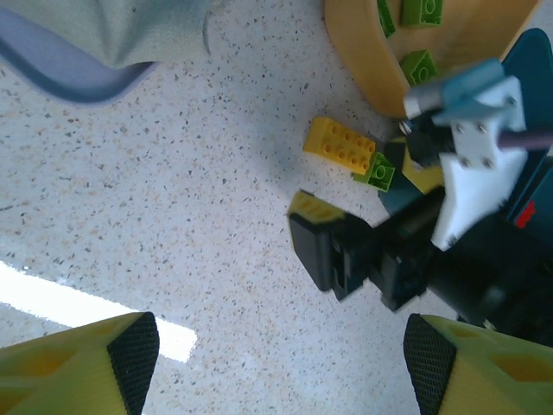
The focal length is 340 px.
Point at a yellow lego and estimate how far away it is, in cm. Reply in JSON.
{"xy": [331, 140], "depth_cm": 28.1}
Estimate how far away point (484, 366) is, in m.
0.062
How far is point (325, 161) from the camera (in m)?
0.308
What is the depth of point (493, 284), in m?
0.156
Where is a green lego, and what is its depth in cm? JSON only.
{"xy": [378, 176], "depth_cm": 32.3}
